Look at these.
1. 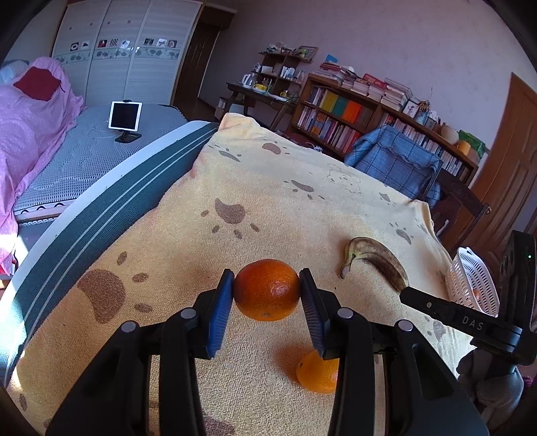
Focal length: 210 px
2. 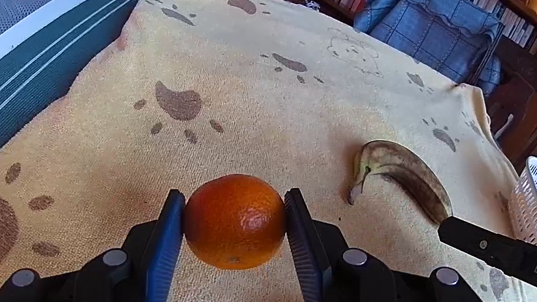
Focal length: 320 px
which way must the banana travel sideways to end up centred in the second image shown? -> left
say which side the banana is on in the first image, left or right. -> right
